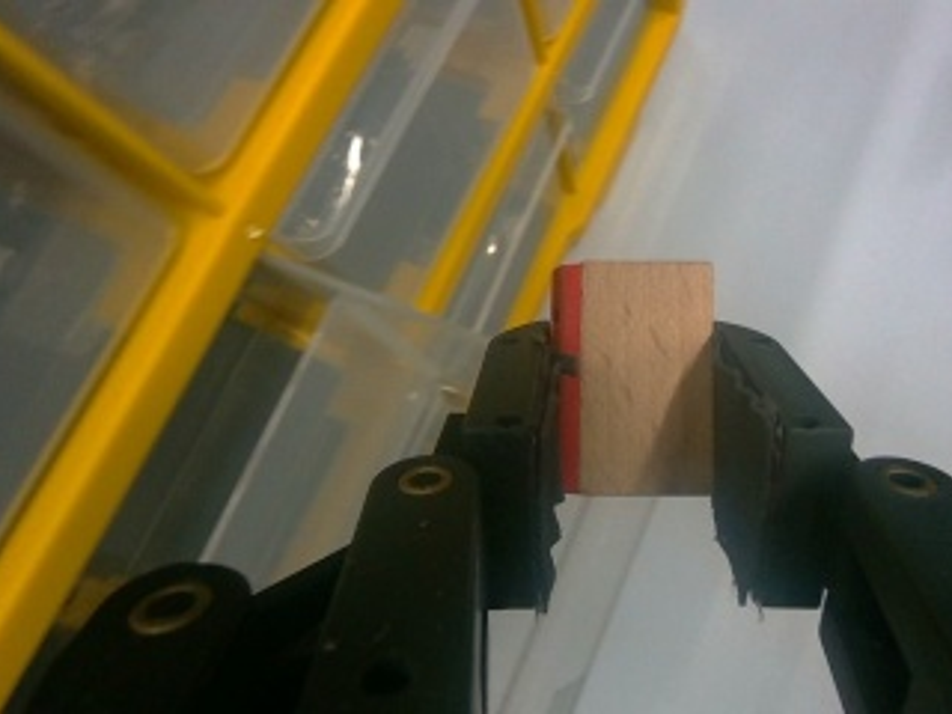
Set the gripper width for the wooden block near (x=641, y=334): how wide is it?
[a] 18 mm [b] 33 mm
[a]
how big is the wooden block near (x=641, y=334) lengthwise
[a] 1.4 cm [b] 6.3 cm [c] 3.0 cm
[c]
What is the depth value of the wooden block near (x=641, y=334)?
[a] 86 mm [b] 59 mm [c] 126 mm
[a]
